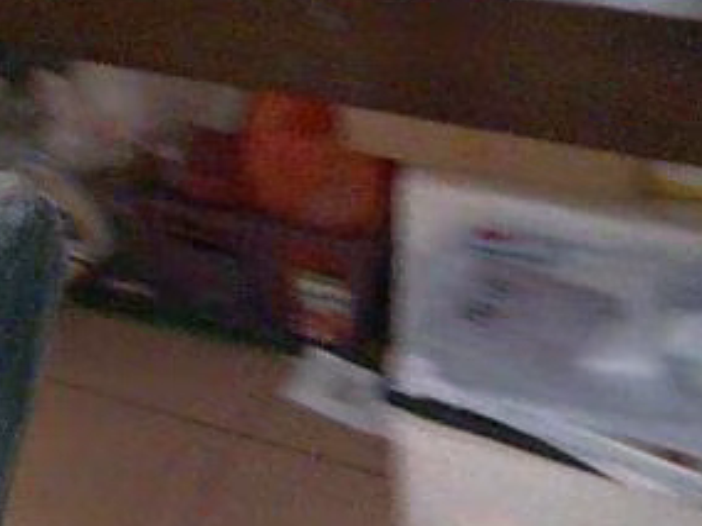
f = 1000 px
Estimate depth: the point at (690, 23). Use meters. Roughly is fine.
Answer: The depth is 0.33 meters.
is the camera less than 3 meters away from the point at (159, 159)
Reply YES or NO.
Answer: YES.
